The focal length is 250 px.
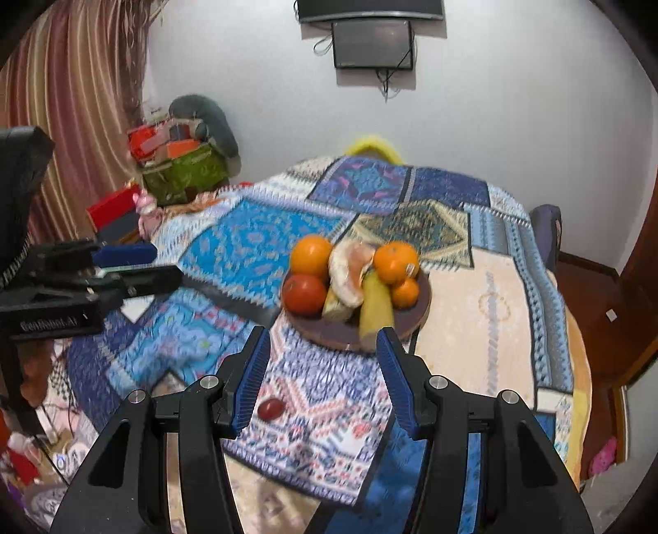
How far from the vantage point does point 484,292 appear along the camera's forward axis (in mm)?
311

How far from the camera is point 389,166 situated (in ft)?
2.13

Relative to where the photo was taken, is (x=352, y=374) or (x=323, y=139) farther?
(x=323, y=139)

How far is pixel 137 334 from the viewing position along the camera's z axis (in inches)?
12.09

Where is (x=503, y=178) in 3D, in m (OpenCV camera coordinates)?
(1.012, -0.524, 1.067)

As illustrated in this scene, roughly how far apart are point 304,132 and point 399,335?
54.79 inches

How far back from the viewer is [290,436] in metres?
0.20

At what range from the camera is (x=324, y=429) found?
202mm

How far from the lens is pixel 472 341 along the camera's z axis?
25.9 centimetres

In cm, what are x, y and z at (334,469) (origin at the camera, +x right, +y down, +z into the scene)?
(1.2, 17.0, 17.2)

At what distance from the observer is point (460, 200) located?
495mm

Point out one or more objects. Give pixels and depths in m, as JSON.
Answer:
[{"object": "small red fruit", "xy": [270, 409], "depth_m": 0.208}, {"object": "plate", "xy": [329, 333], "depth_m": 0.285}]

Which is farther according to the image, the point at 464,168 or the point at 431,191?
the point at 464,168

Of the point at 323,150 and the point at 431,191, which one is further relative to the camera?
the point at 323,150

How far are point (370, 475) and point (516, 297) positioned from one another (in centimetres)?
31.3

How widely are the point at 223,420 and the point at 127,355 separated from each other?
0.33m

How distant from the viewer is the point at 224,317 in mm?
322

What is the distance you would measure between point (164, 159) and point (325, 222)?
128.8 centimetres
